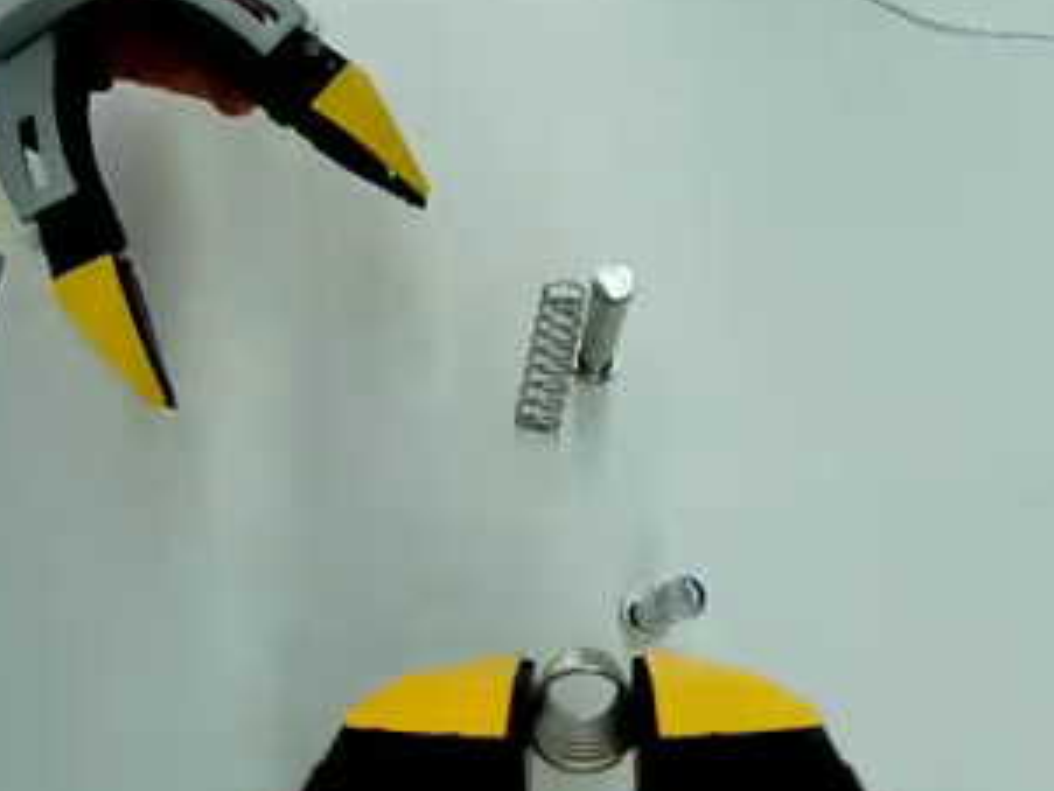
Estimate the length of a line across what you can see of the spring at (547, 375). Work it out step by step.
Actual size: about 5.5 cm
Edge pixels: (535, 432), (569, 282)
Apparent size = sqrt((569 - 535)^2 + (432 - 282)^2) = 154 px
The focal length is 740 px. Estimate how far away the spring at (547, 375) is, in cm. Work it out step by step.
Depth = focal length * actual size / apparent size = 740 * 5.5 / 154 = 26.4 cm
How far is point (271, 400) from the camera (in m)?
0.237
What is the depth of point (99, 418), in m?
0.227
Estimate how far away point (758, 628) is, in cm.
21.6
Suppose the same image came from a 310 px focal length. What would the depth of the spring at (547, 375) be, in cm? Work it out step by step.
Depth = focal length * actual size / apparent size = 310 * 5.5 / 154 = 11.1 cm
